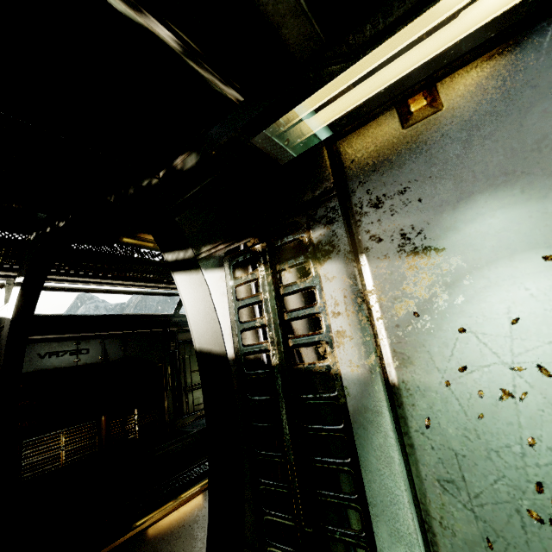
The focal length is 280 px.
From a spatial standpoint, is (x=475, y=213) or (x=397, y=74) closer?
(x=475, y=213)

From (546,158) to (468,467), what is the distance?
982 mm

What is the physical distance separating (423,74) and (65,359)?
7750mm

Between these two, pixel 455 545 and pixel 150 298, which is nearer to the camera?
pixel 455 545

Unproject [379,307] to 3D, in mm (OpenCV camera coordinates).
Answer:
(403, 123, 1079)

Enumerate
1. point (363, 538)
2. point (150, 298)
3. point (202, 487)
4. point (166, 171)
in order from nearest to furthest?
point (363, 538) → point (166, 171) → point (202, 487) → point (150, 298)

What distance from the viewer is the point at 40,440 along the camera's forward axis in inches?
215

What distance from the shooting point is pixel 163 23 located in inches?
38.4

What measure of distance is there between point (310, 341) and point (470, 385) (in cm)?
59

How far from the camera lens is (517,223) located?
2.81ft

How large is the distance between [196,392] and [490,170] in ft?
29.9

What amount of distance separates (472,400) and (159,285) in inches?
262

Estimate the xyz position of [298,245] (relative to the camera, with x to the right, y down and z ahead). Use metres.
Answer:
(0.11, -0.15, 1.33)

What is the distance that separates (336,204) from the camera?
1199mm

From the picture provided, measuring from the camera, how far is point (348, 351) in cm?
111

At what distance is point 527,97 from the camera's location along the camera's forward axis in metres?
0.87

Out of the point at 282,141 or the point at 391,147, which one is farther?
the point at 282,141

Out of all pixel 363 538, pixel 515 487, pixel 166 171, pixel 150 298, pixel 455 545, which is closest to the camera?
pixel 515 487

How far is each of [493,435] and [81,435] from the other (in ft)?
25.8

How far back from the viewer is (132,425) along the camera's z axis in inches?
274

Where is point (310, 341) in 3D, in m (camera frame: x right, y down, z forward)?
(0.15, 0.30, 1.24)

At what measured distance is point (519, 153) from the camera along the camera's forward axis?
0.87 meters

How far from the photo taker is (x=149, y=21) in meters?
1.01
